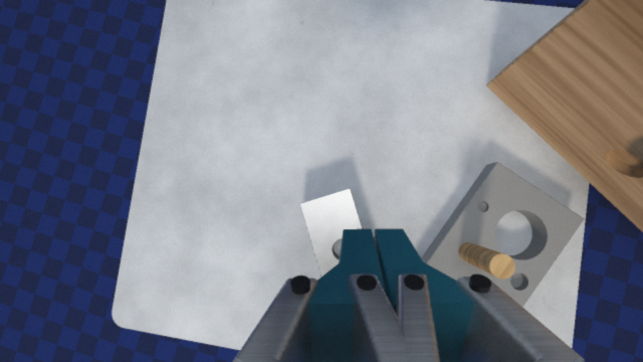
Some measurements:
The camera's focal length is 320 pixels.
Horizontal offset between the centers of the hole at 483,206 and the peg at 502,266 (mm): 32
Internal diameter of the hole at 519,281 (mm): 12
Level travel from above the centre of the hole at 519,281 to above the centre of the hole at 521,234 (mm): 31
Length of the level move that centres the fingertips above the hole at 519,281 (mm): 112
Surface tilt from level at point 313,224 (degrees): 0
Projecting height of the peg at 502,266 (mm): 48
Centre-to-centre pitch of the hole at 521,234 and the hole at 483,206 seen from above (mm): 31
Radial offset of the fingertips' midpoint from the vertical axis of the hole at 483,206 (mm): 86
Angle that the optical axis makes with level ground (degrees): 84
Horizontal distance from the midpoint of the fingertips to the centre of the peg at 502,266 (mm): 76
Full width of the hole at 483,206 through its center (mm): 7
